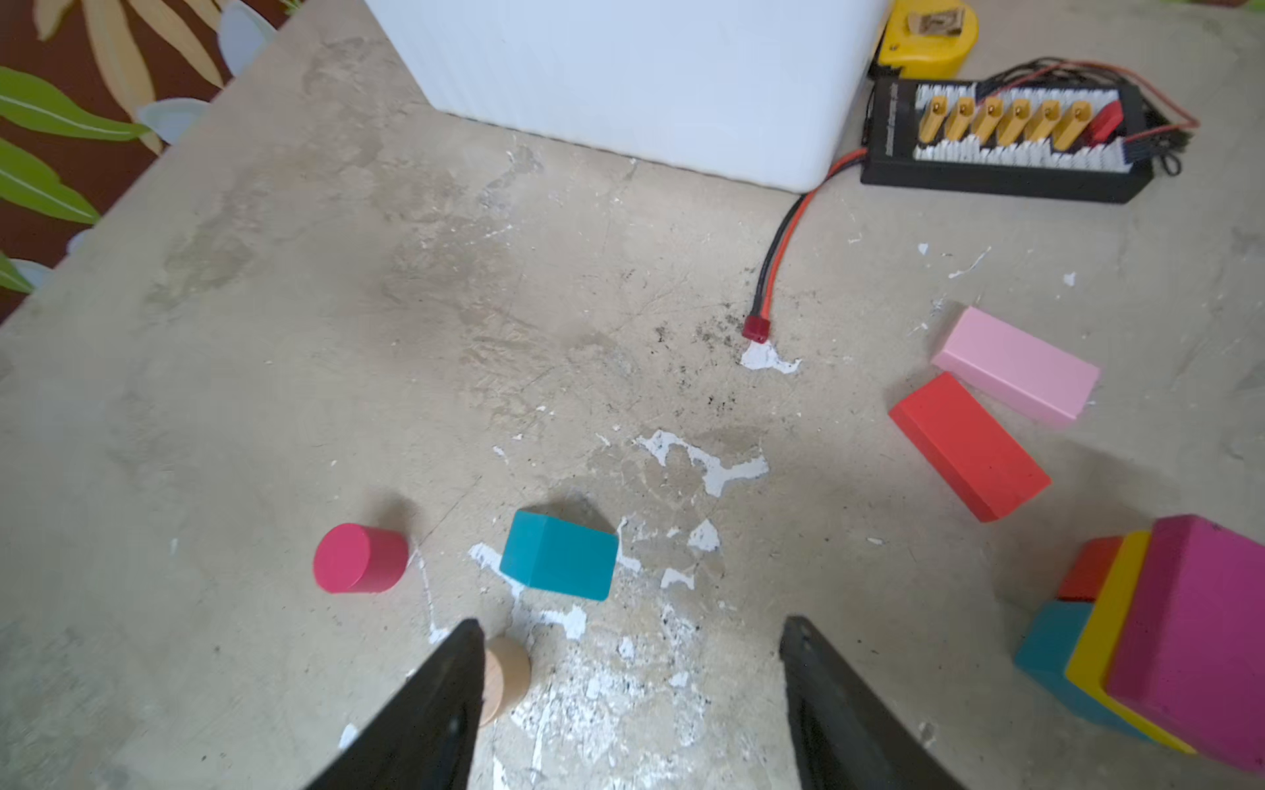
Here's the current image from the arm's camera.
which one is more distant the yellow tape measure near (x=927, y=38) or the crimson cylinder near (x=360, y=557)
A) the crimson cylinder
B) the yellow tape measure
B

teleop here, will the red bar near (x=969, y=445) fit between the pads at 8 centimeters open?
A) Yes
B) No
A

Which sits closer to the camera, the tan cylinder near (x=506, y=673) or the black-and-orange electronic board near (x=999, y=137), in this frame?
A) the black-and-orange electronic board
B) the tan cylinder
B

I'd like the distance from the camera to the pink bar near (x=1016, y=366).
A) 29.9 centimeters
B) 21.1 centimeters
B

